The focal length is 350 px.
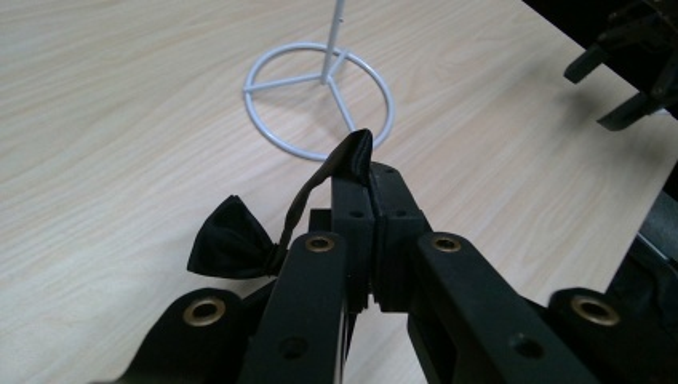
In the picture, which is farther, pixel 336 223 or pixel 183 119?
pixel 183 119

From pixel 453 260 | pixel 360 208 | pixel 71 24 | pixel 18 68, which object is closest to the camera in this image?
pixel 453 260

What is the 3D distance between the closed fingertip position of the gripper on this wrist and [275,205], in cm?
16.5

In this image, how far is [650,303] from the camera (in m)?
0.326

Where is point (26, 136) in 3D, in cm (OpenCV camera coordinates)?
(-22.5, -4.0, 24.7)

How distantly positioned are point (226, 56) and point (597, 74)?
0.459 m

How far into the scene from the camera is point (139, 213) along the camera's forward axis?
0.790 ft

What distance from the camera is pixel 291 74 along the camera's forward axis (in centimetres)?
32.9

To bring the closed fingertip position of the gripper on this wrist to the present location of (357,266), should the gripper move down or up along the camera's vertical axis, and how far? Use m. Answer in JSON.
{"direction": "down", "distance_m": 0.017}

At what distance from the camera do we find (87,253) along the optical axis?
222 millimetres

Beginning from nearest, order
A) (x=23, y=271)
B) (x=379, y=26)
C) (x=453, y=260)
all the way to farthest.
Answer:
(x=453, y=260)
(x=23, y=271)
(x=379, y=26)

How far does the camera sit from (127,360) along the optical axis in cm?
20.1

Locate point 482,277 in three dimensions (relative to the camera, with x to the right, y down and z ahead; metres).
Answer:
(0.027, 0.016, 0.066)

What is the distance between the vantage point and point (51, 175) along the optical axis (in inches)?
9.42

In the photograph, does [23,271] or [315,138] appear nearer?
[23,271]

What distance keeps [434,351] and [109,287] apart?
22.0 centimetres

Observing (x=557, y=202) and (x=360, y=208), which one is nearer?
(x=360, y=208)

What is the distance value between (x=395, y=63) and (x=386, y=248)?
0.325 meters

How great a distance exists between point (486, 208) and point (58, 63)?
15.01 inches

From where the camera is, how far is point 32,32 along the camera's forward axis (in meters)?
0.288

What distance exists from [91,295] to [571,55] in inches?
22.60

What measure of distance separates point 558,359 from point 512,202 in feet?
0.983

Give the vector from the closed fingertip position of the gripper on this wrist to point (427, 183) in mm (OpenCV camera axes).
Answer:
(68, -10, 196)

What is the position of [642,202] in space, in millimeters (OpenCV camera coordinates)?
(314, 10, 356)

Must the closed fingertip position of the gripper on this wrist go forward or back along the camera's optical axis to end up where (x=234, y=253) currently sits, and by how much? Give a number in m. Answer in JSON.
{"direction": "forward", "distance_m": 0.107}

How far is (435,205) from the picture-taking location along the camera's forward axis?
29.9cm

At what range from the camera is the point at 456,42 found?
411 millimetres
